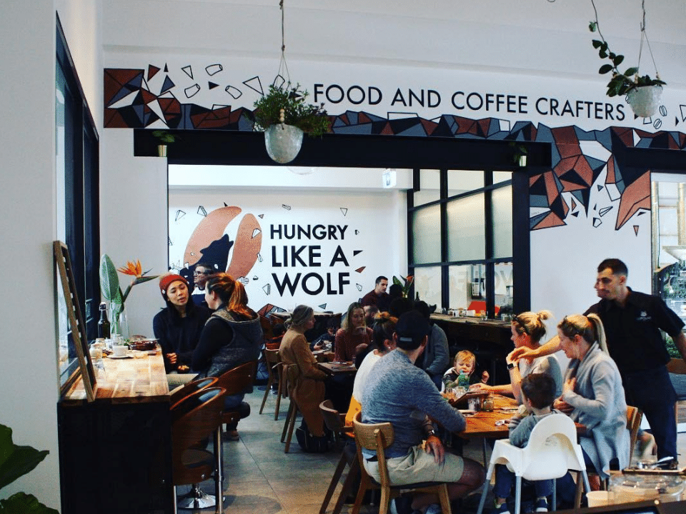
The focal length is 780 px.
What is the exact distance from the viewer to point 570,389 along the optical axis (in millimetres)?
4762

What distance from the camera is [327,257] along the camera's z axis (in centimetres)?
1287

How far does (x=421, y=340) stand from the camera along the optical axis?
14.2 feet

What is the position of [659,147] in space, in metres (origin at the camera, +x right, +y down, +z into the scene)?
(3.24, -1.12, 7.86)

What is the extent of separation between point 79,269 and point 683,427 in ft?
20.6

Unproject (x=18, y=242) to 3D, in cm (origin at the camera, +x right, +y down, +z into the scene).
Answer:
(-123, -6, 304)

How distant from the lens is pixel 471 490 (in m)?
4.55

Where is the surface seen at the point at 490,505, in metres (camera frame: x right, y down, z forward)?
(0.99, 1.67, 5.21)

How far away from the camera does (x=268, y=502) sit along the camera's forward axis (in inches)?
220

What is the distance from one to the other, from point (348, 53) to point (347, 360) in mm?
3307

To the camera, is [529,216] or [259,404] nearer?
[529,216]

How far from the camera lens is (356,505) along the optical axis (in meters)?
4.57

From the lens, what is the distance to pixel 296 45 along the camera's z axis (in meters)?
6.81

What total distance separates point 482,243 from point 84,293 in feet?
18.9

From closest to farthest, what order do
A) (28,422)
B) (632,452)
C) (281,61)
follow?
1. (28,422)
2. (632,452)
3. (281,61)

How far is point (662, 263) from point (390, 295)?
369cm

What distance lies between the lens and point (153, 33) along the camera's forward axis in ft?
21.6

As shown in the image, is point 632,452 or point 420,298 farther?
point 420,298

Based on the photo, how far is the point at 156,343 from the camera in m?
5.84

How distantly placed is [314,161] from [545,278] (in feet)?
8.37

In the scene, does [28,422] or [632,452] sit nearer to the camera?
[28,422]

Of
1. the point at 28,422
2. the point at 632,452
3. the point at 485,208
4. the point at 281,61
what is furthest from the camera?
the point at 485,208

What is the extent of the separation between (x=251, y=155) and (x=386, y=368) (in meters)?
3.22
